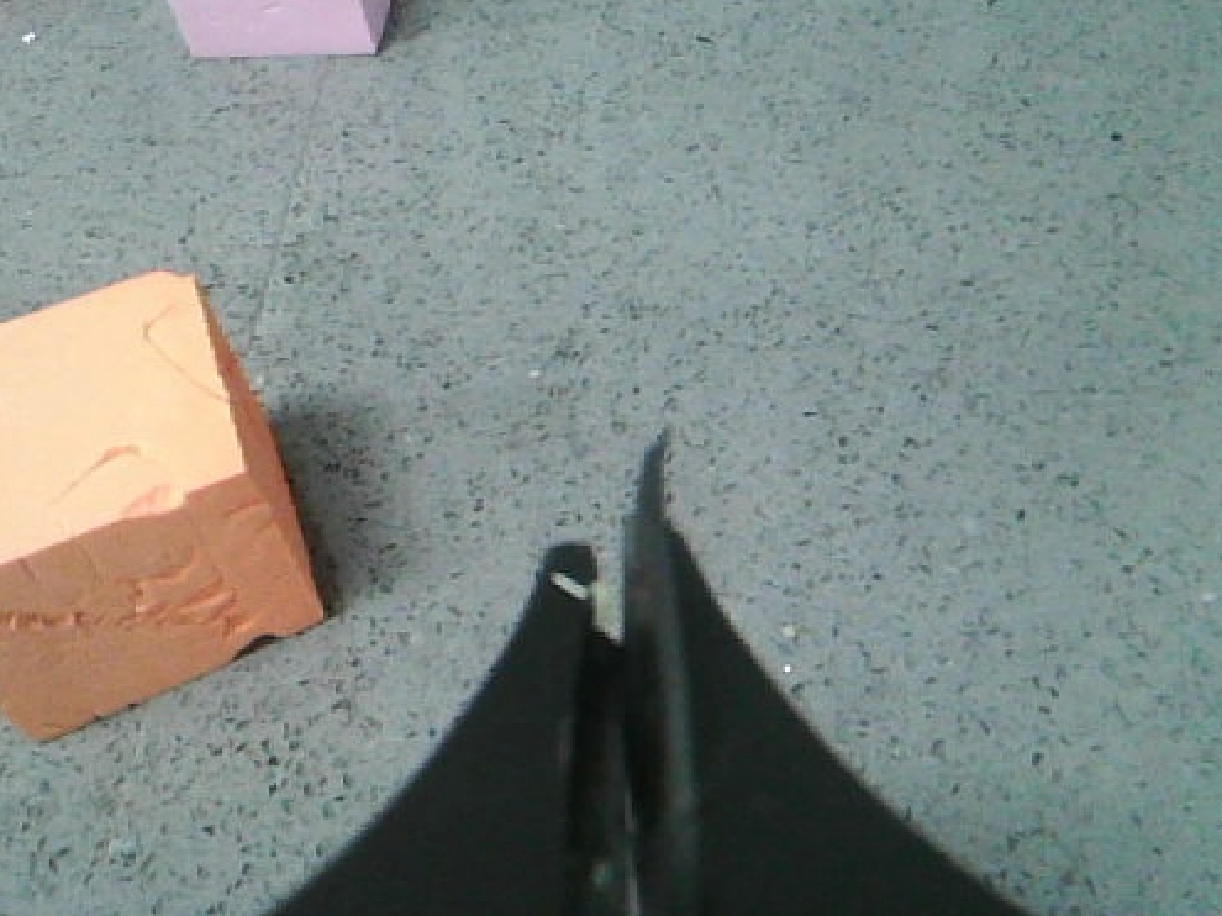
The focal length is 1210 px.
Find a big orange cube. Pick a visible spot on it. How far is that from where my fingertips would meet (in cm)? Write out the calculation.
Where the fingertips would meet: at (628, 633), depth ≈ 11.7 cm
Big orange cube: at (92, 537), depth ≈ 21.7 cm
Forward = object depth - fingertip depth = 21.7 - 11.7 = 10.0 cm
Right of the fingertips ≈ -9.2 cm
Down from the fingertips ≈ 1.0 cm
Total distance = √(forward² + right² + down²) = √(10.0² + (-9.2)² + 1.0²) = 13.6 cm
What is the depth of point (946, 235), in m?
0.327
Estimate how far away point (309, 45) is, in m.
0.401
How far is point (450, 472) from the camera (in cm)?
28.9
